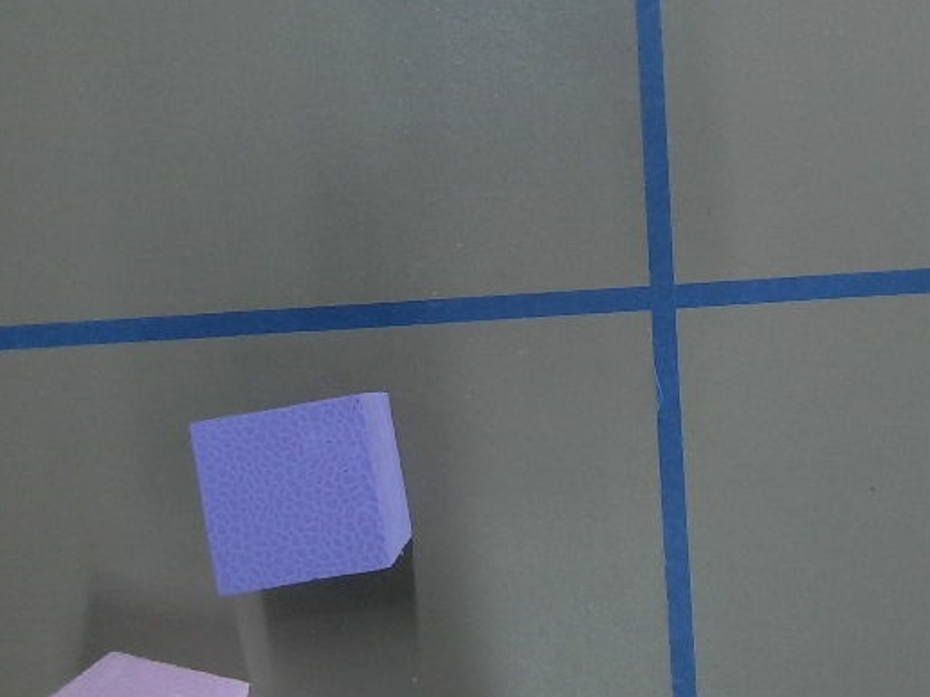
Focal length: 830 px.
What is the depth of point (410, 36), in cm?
34.0
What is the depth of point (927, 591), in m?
0.340
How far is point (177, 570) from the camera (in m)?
0.347
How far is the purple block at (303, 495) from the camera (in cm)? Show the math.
True span ≈ 5.9 cm
Edges: (288, 408), (317, 576)
Span in pixels = √((317 − 288)² + (576 − 408)²) = 170 px
Distance from the camera = focal length × true span / span in pixels = 830 × 5.9 / 170 = 28.8 cm
